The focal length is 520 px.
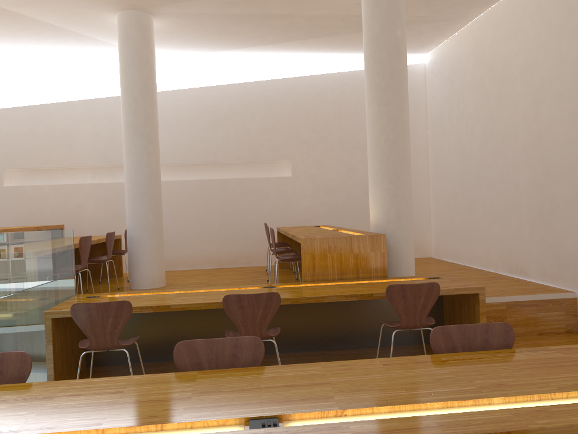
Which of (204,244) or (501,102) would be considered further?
(204,244)

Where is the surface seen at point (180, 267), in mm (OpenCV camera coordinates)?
(-1668, 784, 8098)

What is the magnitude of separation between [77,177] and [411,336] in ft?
19.2

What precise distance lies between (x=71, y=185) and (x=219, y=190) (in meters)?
2.20

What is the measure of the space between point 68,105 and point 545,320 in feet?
22.9

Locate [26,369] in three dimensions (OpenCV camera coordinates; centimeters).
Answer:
(-109, 63, 219)

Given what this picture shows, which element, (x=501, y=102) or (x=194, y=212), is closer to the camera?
(x=501, y=102)

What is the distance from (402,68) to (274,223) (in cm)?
372

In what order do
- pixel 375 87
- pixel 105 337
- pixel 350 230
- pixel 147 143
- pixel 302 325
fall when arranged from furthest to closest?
1. pixel 147 143
2. pixel 350 230
3. pixel 375 87
4. pixel 302 325
5. pixel 105 337

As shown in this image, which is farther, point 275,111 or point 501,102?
point 275,111

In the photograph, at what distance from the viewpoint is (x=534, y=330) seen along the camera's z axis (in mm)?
4767

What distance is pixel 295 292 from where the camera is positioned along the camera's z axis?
13.2ft

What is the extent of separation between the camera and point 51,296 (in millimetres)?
3937

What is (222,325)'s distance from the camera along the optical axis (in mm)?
4473

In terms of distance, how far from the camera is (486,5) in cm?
613

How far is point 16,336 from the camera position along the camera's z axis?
3.41 metres

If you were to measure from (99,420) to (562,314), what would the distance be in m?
4.42

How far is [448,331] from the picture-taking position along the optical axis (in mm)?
2326

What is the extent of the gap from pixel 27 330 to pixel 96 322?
545mm

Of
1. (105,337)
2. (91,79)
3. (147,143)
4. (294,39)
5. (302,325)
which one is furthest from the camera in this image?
(91,79)

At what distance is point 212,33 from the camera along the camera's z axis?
695 centimetres

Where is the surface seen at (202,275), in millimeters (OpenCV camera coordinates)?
(-1205, 812, 7278)

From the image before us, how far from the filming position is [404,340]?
4.62 meters
